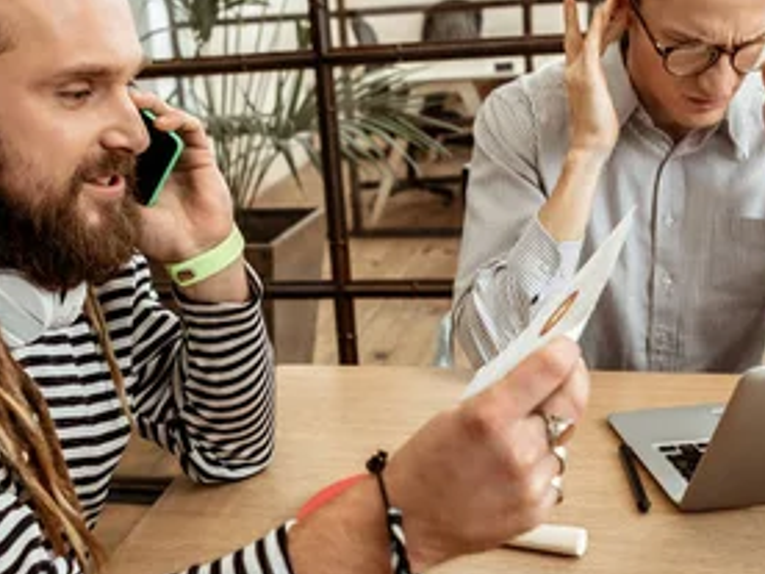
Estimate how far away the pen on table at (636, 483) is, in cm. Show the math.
Edge pixels: (623, 443), (646, 514)
Physical size ≈ 7.2 cm
Size in the image = sqrt((646 - 623)^2 + (514 - 443)^2) = 75 px
Focal length ≈ 1130 px
Depth = focal length * physical size / size in the image = 1130 * 7.2 / 75 = 108.5 cm
